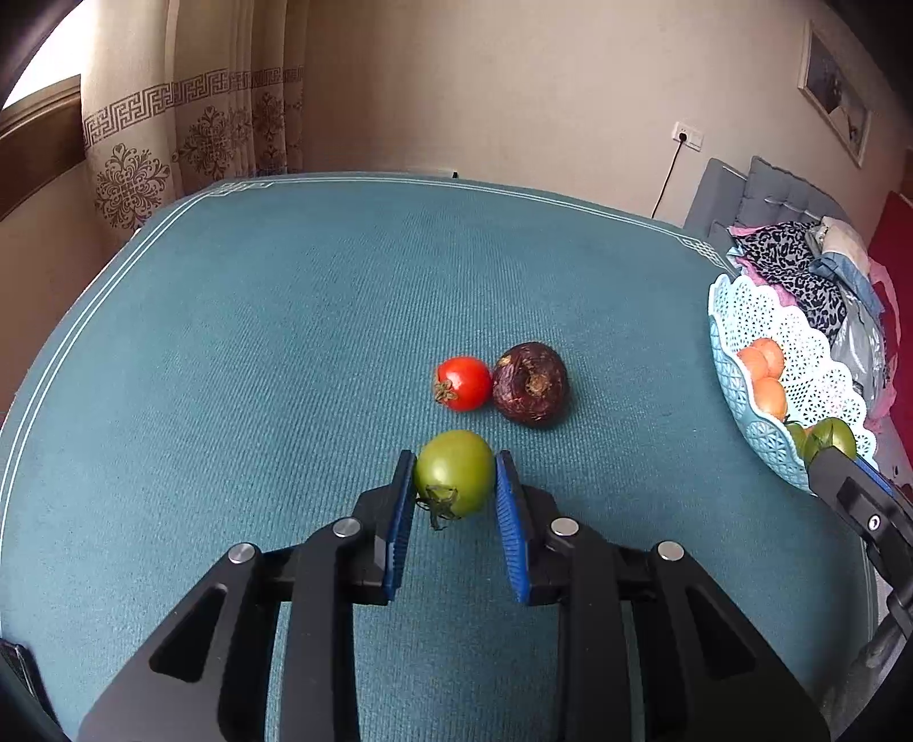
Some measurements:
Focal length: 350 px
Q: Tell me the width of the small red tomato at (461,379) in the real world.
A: Around 0.027 meters across.
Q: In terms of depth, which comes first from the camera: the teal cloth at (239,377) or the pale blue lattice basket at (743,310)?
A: The teal cloth is nearer.
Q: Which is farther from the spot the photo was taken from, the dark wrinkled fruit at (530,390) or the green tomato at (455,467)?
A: I think the dark wrinkled fruit.
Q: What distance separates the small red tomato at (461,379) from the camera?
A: That's 0.163 meters.
